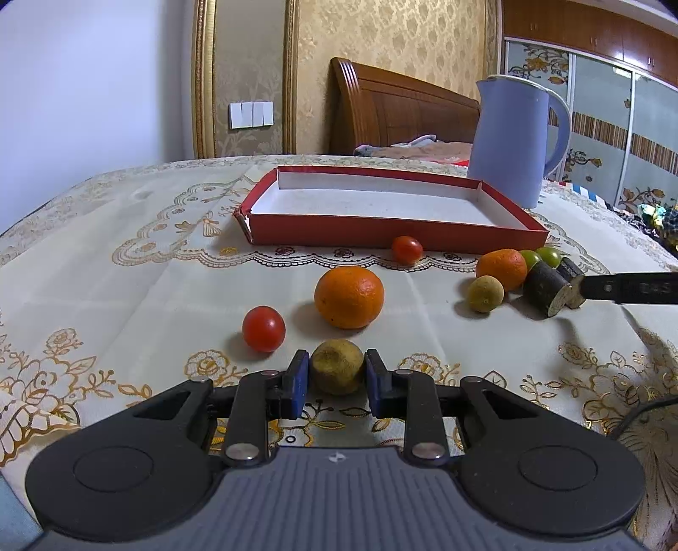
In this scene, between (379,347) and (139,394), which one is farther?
(379,347)

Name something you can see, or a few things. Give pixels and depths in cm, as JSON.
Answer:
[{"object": "small tomato", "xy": [407, 249], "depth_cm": 26.8}, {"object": "empty red tray", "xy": [382, 202], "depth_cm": 41.0}, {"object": "yellow fruit", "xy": [485, 293], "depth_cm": 21.2}, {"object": "red tomato", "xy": [264, 329], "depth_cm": 17.1}, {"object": "small brownish-yellow fruit", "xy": [337, 367], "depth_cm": 13.7}]

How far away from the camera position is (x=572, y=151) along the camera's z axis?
8.513ft

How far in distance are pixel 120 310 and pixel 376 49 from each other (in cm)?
167.3

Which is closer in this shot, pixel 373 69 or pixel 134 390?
pixel 134 390

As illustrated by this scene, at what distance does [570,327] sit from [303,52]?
1.306 meters

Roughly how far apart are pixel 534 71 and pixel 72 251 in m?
4.150

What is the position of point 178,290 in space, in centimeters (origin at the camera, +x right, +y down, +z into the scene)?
(-12.1, 0.7, 22.4)

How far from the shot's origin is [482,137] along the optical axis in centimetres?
48.7

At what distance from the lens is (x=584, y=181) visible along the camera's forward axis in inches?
103.18

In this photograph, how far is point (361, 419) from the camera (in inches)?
5.49

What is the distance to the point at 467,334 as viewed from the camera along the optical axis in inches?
7.85

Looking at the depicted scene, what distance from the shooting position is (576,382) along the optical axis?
0.152 metres

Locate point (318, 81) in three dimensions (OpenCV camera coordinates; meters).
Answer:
(-0.073, -0.842, 1.146)

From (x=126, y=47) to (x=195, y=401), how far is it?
1088mm

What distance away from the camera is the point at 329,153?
1.348 meters

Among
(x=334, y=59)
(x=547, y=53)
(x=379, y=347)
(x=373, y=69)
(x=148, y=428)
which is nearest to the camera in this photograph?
(x=148, y=428)

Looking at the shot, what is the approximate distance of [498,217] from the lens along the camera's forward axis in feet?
1.286
